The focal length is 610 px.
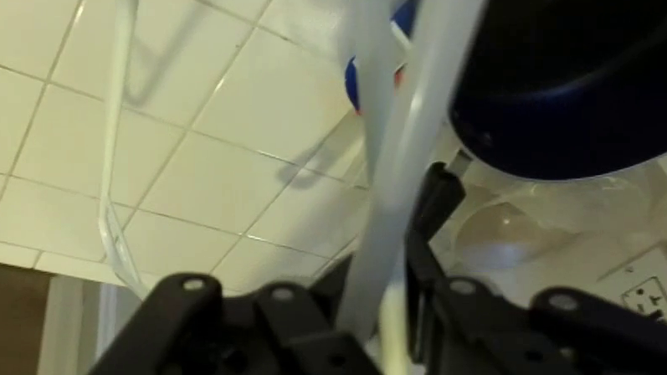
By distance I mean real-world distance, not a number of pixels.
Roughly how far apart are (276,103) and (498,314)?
15.39 inches

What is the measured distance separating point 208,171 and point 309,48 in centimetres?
15.2

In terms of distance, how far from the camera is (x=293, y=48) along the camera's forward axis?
454mm

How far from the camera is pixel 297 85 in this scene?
48.2 cm

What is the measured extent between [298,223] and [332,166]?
0.09 m

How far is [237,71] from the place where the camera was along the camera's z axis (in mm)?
461

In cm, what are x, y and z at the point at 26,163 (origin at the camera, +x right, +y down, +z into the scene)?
(-25.6, -2.0, 49.3)

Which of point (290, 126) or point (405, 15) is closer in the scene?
point (405, 15)

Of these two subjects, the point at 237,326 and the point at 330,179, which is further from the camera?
the point at 330,179

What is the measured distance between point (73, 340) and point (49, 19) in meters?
2.03

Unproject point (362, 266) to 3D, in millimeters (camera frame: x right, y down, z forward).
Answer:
(6, 16, 127)

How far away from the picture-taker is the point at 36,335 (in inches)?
98.43

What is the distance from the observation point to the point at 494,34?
45.3 centimetres

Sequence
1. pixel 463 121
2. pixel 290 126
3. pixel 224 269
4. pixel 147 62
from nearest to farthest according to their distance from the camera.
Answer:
1. pixel 463 121
2. pixel 147 62
3. pixel 290 126
4. pixel 224 269

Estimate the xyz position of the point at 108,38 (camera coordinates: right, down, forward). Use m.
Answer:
(-0.158, -0.105, 0.419)

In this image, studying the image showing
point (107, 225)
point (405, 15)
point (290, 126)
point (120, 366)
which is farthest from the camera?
point (107, 225)

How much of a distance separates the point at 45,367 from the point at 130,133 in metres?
1.87

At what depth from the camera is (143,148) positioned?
50.3cm

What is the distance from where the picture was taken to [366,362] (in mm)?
97

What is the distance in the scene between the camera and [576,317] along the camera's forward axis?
12.0 centimetres

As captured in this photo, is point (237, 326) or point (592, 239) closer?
point (237, 326)

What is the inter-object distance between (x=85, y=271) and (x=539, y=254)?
1.518ft

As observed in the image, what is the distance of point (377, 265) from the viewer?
0.12m
